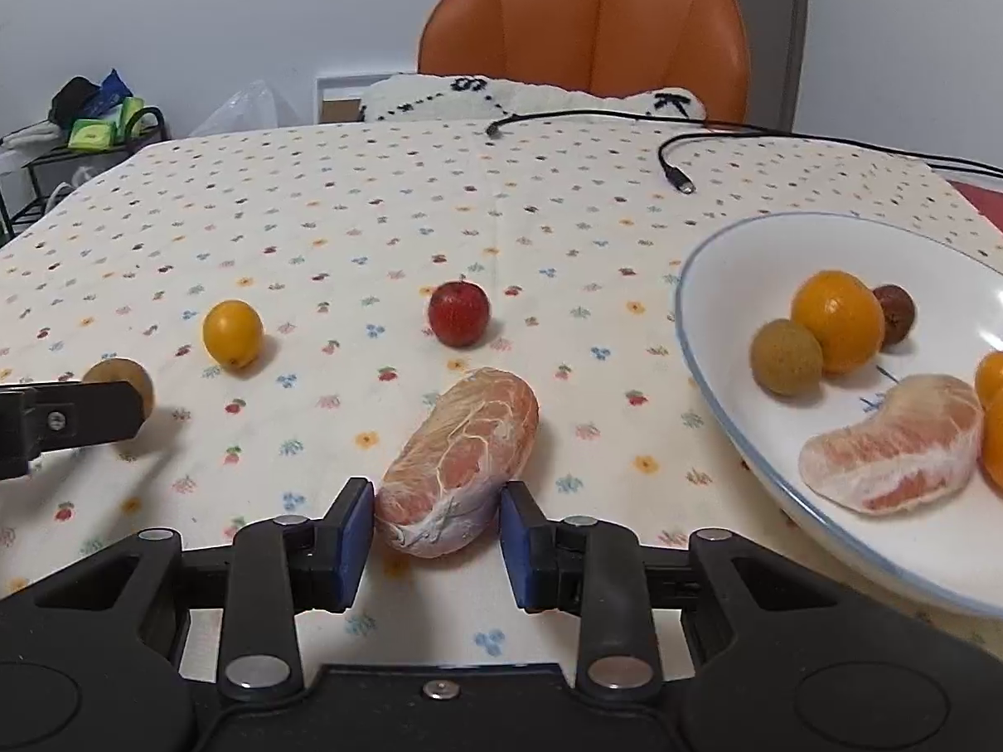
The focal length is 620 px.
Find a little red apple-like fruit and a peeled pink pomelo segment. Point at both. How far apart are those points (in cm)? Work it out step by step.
Little red apple-like fruit: at (457, 308), depth: about 23.2 cm
Peeled pink pomelo segment: at (913, 454), depth: about 14.5 cm
Offset across the image: about 14.4 cm
Depth offset = 23.2 - 14.5 = 8.7 cm
Distance = sqrt(offset across the image^2 + depth offset^2) = sqrt(14.4^2 + 8.7^2) = 16.8 cm
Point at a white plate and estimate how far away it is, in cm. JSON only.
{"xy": [719, 297], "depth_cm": 20.7}
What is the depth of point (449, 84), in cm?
80.8
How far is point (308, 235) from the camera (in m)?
0.32
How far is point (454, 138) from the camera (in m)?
0.45
